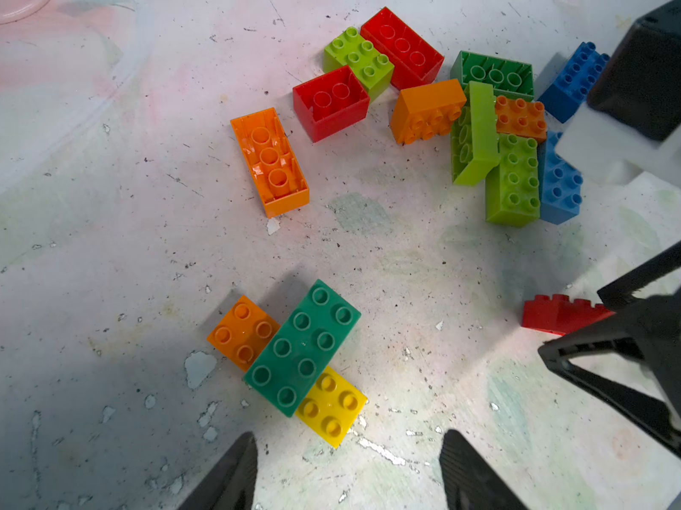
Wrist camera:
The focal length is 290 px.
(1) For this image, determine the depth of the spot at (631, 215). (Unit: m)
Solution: 0.241 meters
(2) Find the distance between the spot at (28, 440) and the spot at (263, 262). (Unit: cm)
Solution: 15.9 centimeters
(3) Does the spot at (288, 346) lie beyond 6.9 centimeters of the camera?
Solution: Yes
